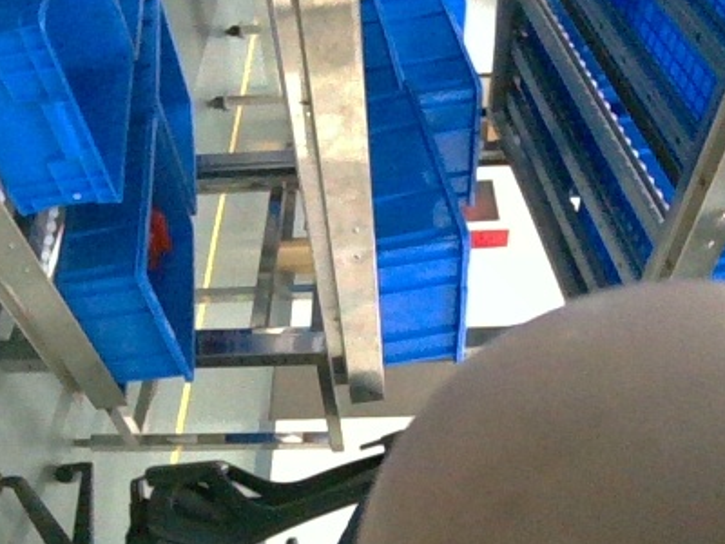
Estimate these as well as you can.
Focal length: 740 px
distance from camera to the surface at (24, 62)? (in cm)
It's 100.4 cm away.
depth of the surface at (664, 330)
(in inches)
2.9 in from the camera.
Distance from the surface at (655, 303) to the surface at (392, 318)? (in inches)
Roughly 48.2 in in a straight line.
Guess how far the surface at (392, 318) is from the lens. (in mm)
1300 mm, roughly.
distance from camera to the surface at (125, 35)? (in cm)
Approximately 142.5 cm.
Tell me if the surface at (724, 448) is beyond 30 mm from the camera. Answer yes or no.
yes
